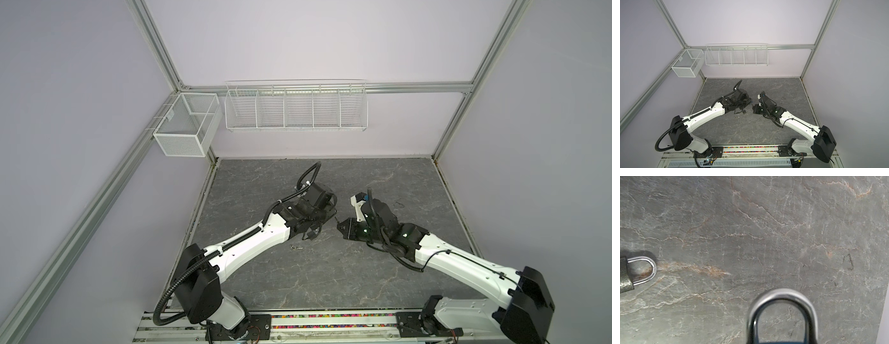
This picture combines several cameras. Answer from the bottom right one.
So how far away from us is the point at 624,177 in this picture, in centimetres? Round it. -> about 21 cm
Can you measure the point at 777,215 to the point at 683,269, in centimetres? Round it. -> about 16 cm
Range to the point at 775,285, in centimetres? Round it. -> about 33 cm
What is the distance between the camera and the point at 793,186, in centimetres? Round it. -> about 32 cm
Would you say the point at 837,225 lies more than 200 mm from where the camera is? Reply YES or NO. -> YES
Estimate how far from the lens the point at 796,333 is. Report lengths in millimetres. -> about 364 mm
